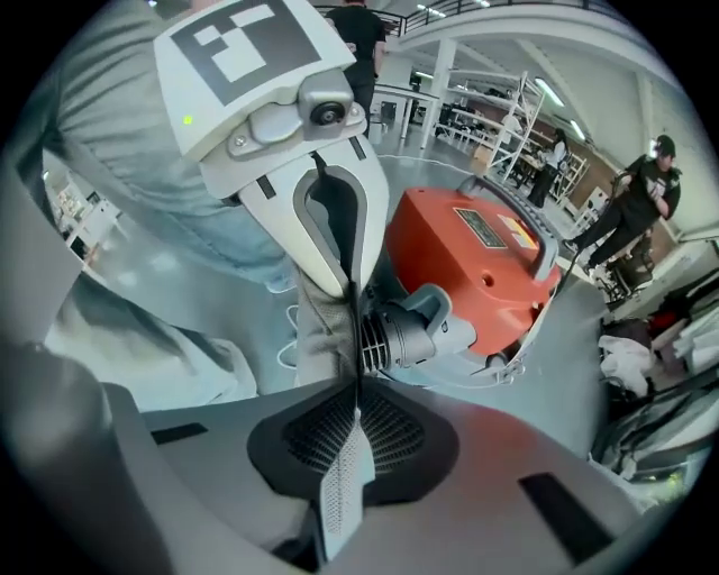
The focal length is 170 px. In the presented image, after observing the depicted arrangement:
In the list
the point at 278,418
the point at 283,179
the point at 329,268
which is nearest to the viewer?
the point at 278,418

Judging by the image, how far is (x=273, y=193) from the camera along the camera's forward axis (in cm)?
8.0

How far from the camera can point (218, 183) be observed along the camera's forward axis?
0.212ft

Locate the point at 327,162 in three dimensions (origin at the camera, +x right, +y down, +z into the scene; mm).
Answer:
(-18, -76, 85)

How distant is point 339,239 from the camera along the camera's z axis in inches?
5.36

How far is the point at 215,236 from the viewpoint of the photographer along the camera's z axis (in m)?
0.302

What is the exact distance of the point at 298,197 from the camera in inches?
3.47

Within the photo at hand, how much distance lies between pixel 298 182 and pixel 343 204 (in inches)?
1.58

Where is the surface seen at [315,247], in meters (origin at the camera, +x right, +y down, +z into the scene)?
(-0.027, -0.027, 0.103)

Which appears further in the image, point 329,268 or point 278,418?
point 329,268

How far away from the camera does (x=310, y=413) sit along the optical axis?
6.7cm

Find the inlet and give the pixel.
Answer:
[407, 329]

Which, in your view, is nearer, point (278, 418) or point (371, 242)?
point (278, 418)

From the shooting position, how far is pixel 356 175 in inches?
3.69

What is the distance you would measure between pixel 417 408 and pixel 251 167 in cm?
14.4

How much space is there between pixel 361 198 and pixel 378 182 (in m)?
0.016

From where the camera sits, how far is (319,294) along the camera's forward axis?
122 mm

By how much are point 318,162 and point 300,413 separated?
13.3cm
